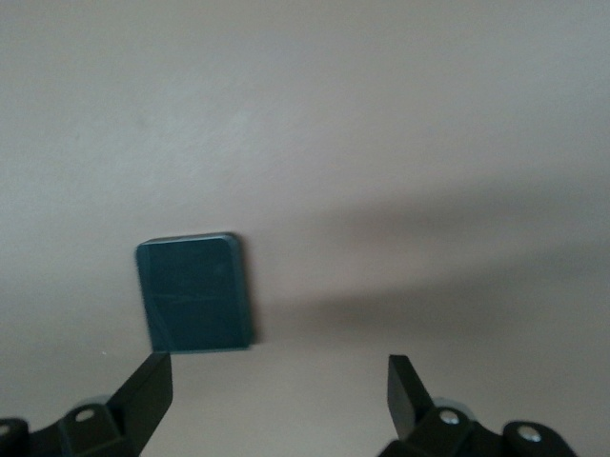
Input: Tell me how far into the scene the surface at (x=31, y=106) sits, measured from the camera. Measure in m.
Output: 0.259
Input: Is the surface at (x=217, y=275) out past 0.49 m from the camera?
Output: No.
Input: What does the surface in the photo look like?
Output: It is a plain, smooth, pale greyish surface with some soft shadows on it.
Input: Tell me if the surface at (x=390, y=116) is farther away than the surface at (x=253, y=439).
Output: No.
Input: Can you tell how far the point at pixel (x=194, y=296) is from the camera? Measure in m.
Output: 0.258
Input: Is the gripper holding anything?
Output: No, its fingers are wide open with nothing gripped between them, though the left fingertip appears close to the dark object.
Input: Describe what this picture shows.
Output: A dark teal, flat-looking object with rounded corners is on a plain pale surface, with two black gripper fingers reaching in from the bottom of the view.
